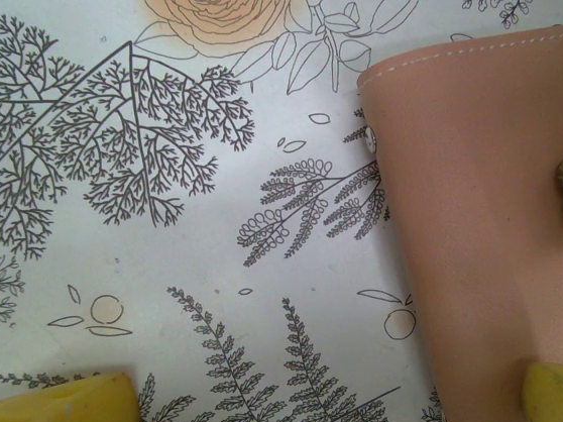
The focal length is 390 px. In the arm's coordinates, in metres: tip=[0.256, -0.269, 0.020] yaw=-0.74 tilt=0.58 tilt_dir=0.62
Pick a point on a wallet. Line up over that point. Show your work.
Wallet: at (478, 120)
Where the gripper would land: (323, 380)
Offset right in the image ~ 0.035 m
Offset up in the image ~ 0.063 m
Image right, in the arm's axes = (cos(yaw), sin(yaw)) = (cos(-0.74), sin(-0.74)) = (0.738, -0.674)
Image up, in the arm's axes = (-sin(yaw), cos(yaw)) = (0.674, 0.738)
Move = offset right * image right + offset up * image up = 0.035 * (0.738, -0.674) + 0.063 * (0.674, 0.738) = (0.068, 0.023) m
New position = tip + move = (0.256, -0.269) + (0.068, 0.023) = (0.324, -0.246) m
Length of the move = sqrt(0.068**2 + 0.023**2) = 0.072 m
Lined up before moving (within 0.02 m)? 0.072 >= 0.02, so no
